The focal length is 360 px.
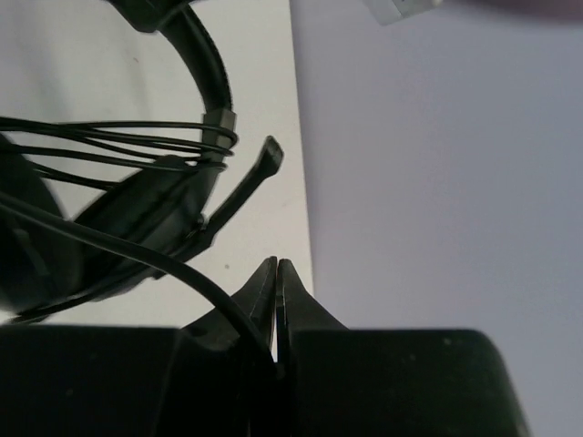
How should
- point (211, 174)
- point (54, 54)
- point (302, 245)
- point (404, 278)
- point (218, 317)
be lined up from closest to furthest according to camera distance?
point (218, 317) < point (211, 174) < point (54, 54) < point (404, 278) < point (302, 245)

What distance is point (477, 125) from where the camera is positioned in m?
0.49

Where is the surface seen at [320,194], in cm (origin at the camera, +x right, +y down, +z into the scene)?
(5.3, -5.5, 66.7)

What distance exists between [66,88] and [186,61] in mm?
184

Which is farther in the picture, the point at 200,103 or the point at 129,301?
the point at 200,103

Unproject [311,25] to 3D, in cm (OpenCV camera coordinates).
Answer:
(3.4, -33.1, 59.2)

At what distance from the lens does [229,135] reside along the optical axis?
0.733ft

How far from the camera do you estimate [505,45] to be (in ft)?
1.49

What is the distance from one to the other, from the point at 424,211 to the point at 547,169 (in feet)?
0.56

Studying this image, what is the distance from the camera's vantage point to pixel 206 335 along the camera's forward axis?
40 millimetres

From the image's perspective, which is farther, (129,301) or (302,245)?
(302,245)

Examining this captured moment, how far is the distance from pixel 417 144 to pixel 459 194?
0.10 meters

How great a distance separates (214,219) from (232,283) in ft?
1.10

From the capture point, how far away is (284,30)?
1.925 ft

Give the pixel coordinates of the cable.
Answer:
(109, 243)

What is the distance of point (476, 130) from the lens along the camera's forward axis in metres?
0.49

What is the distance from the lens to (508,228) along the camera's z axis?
50.4 centimetres

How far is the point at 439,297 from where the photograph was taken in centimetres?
58.8
